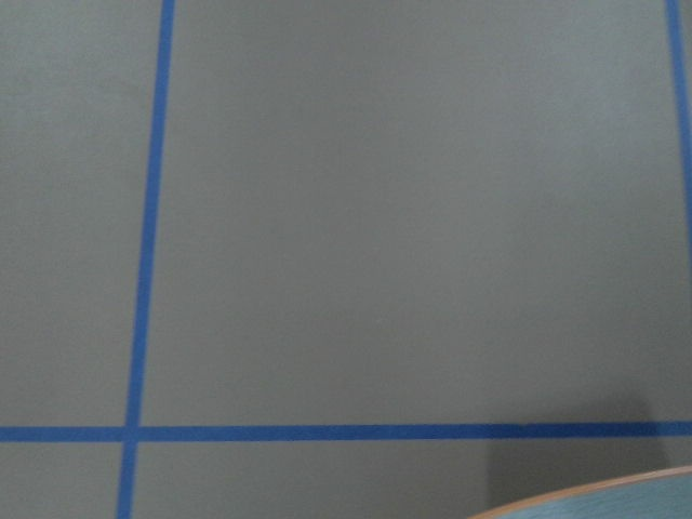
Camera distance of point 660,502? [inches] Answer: Looks like 11.3 inches.
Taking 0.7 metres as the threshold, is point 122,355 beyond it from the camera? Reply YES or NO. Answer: NO
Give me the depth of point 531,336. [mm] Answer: 359 millimetres from the camera.
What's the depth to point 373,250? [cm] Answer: I'd say 36.7 centimetres.
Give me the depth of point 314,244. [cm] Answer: 36.7 centimetres or so.
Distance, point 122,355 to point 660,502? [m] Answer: It comes to 0.351 metres.
